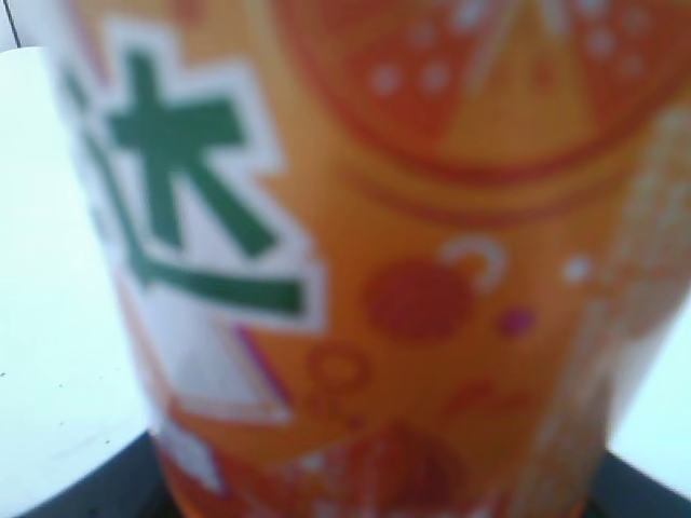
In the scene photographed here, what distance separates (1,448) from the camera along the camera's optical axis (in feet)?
0.563

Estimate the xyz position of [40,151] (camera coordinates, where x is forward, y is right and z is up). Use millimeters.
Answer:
(363, -206, 61)

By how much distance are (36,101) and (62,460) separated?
0.374m

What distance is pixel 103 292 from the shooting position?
0.239 meters

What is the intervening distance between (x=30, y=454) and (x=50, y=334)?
0.058 meters

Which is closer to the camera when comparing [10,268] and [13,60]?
[10,268]

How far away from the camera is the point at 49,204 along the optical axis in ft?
0.995

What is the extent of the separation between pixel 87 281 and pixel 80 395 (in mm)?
71

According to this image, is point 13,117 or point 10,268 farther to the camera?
point 13,117

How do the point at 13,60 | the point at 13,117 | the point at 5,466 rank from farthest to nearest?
the point at 13,60
the point at 13,117
the point at 5,466

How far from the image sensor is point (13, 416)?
18.2 centimetres

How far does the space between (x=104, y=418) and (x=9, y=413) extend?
0.032m

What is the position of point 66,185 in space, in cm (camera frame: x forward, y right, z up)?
(32.3, -16.8, 3.4)

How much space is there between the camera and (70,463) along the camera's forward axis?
16.8 centimetres

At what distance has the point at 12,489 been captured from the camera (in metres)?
0.160

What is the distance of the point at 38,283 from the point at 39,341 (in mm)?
42

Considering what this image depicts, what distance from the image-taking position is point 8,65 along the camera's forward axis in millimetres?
526

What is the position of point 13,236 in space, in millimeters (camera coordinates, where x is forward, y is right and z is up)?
(275, -170, 2)

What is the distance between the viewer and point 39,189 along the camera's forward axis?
1.046ft

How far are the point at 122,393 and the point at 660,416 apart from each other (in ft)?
0.625

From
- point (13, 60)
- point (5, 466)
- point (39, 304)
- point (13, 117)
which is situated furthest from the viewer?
point (13, 60)

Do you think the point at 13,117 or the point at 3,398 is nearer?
the point at 3,398

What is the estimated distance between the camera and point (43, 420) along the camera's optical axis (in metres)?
0.181
